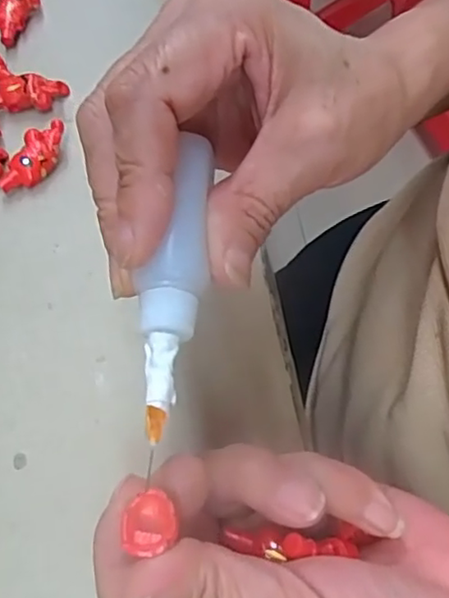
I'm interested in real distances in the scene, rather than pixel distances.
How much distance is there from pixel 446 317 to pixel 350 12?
40.43 inches

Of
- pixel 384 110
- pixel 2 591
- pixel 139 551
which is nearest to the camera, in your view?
pixel 139 551

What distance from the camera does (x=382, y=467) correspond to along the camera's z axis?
10.43 inches

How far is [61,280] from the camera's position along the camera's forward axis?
284mm

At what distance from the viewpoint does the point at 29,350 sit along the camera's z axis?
0.271 m

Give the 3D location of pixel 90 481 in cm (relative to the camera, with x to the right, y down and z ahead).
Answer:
(-5.4, 7.3, 25.0)

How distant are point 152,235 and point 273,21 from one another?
7.0cm

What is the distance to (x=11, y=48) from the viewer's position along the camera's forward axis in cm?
34.2

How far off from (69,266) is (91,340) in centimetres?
4.0

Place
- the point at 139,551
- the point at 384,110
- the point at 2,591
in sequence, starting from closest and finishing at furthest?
the point at 139,551, the point at 384,110, the point at 2,591

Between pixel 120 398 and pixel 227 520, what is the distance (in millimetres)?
81

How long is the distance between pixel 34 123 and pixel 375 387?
21.7 cm

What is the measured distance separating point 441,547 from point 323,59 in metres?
0.151

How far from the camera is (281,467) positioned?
0.189 metres

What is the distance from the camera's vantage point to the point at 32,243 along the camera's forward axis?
291mm

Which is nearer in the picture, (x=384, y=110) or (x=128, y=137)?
(x=128, y=137)

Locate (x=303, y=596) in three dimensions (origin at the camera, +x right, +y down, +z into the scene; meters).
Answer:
(0.021, 0.079, 0.165)

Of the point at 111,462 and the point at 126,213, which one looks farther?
the point at 111,462

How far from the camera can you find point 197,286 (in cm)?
17.8

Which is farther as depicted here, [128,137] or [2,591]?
[2,591]

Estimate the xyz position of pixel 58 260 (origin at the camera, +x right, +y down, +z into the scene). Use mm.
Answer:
(-77, -18, 288)

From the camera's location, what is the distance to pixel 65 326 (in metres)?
0.275

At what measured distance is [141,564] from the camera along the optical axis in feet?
0.519
